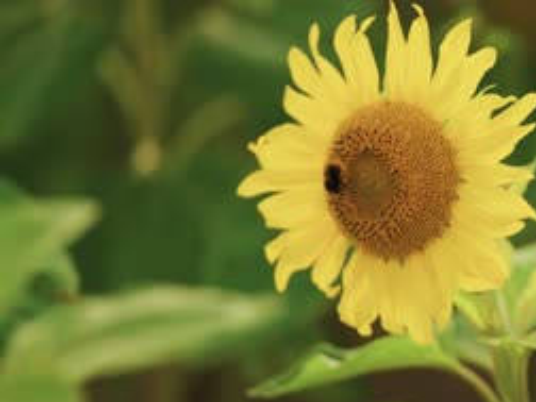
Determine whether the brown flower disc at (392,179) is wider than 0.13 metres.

No.

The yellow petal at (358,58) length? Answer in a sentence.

The object referred to as the yellow petal at (358,58) is roughly 0.04 metres long.

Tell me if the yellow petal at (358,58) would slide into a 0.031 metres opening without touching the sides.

Yes.

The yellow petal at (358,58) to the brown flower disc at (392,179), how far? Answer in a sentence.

In the real scene, the yellow petal at (358,58) and the brown flower disc at (392,179) are separated by 0.06 metres, point to point.

